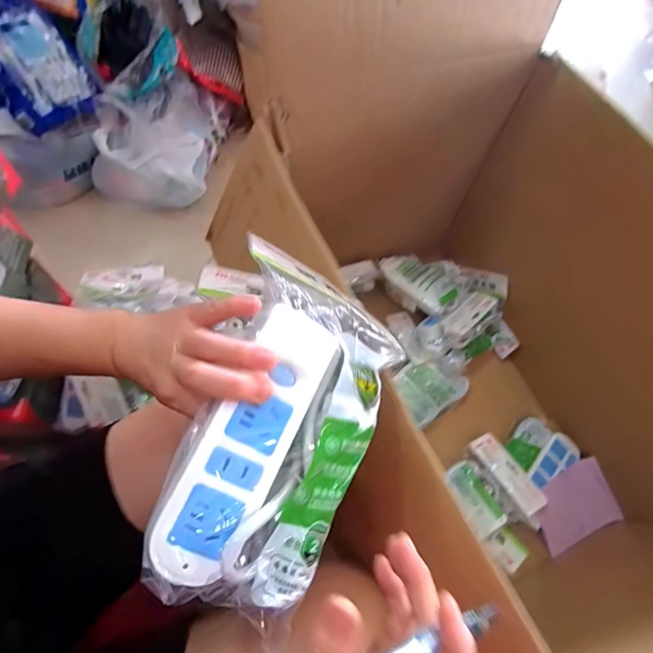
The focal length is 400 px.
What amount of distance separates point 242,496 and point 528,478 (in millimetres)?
706

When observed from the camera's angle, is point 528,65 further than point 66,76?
No

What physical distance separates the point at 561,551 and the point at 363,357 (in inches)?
28.76

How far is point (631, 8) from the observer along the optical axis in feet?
5.46

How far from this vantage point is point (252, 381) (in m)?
0.24

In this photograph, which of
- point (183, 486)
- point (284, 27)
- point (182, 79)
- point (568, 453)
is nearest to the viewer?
point (183, 486)

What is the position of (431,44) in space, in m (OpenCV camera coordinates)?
(0.147, -0.396, 0.562)

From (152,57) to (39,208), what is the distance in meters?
0.46

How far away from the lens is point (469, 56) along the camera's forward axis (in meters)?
0.59

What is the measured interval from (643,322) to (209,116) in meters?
1.22

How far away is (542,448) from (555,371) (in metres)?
0.41

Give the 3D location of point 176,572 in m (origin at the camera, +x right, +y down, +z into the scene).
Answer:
(-0.083, 0.136, 0.221)

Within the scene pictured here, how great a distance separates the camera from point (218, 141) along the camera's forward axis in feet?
3.83

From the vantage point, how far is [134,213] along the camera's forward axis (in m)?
1.04

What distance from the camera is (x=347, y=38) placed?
52.1 cm

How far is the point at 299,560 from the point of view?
0.797 feet

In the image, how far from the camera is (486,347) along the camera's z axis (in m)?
0.88

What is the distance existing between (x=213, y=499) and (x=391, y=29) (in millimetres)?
594

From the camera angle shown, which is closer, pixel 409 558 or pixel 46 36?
pixel 409 558

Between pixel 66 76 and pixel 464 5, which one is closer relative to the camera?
pixel 464 5

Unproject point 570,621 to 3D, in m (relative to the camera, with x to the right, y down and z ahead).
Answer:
(0.309, 0.372, 0.505)

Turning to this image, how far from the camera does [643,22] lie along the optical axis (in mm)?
1662

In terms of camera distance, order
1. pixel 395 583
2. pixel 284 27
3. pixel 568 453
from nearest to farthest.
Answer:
pixel 395 583 < pixel 284 27 < pixel 568 453
